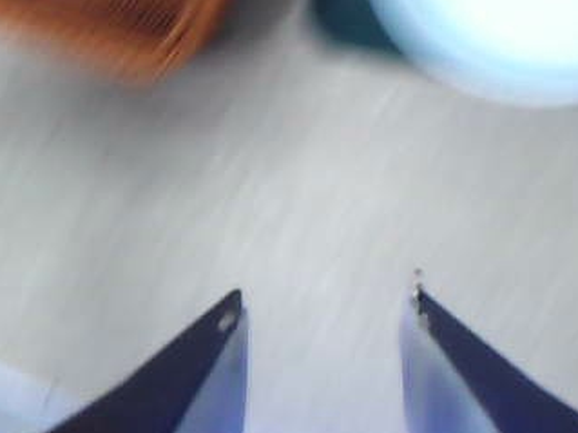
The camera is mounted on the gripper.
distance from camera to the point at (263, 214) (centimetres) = 44.4
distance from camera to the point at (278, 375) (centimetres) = 42.6
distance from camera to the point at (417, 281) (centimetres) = 40.4
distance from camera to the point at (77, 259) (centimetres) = 49.0
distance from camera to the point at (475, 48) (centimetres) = 40.2
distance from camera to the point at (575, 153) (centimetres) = 38.2
